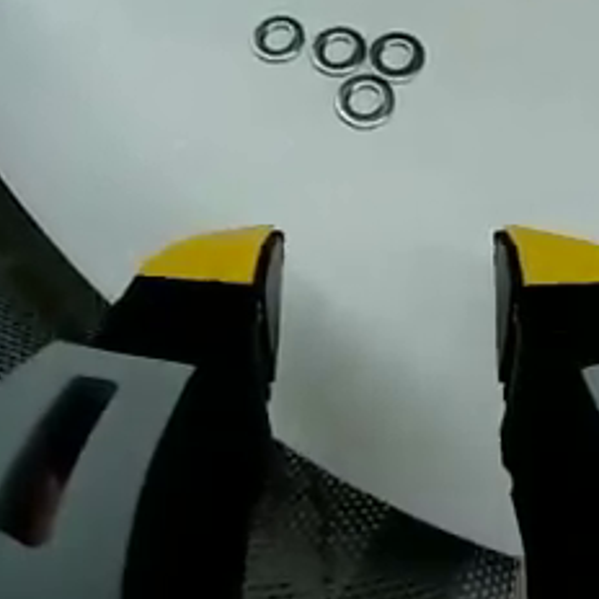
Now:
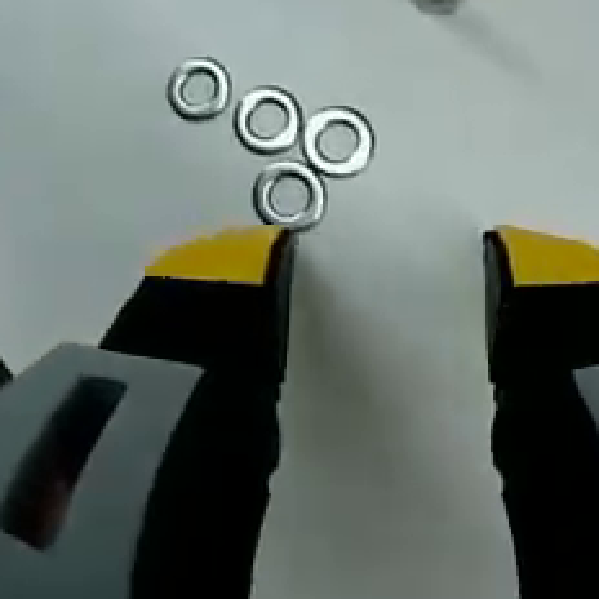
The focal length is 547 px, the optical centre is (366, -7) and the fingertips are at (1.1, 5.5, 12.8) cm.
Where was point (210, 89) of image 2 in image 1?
[286, 37]
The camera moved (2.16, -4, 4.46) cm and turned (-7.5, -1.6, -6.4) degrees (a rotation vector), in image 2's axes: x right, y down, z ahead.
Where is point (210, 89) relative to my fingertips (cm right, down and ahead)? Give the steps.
Match in image 1: (286, 37)
Lens distortion: small
Without the rotation = (286, 37) rotated by (7.5, 1.6, 6.4) degrees = (301, -43)
Shift in y = -43 - 89 = -132 px
Pixels from centre = -43 - (-7) = -36 px
Depth = (focal length * move down - pixels from centre * move ahead) / shift = (547 * (-4) - (-36) * 4.46) / (-132) = (-2188 - (-160.56)) / (-132) = -2027.44 / (-132) = 15.4 cm
Right of the camera ≈ -4.6 cm
Down from the camera ≈ 2.8 cm
From the fingertips = (right, down, depth) - fingertips = (-4.6, 2.8, 15.4) - (1.1, 5.5, 12.8) = (-5.7, -2.7, 2.6) cm
Is that point where the fingertips would close? no
